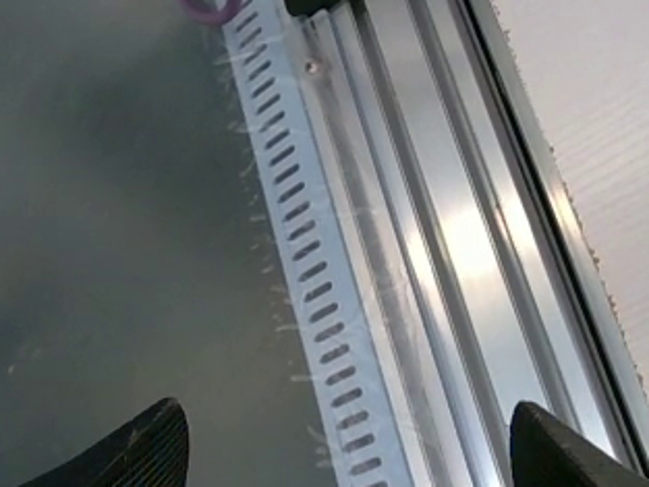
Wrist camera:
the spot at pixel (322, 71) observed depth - 421 mm.
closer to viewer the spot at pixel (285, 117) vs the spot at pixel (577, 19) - The spot at pixel (577, 19).
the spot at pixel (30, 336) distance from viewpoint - 538 mm.
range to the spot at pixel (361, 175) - 393 mm.
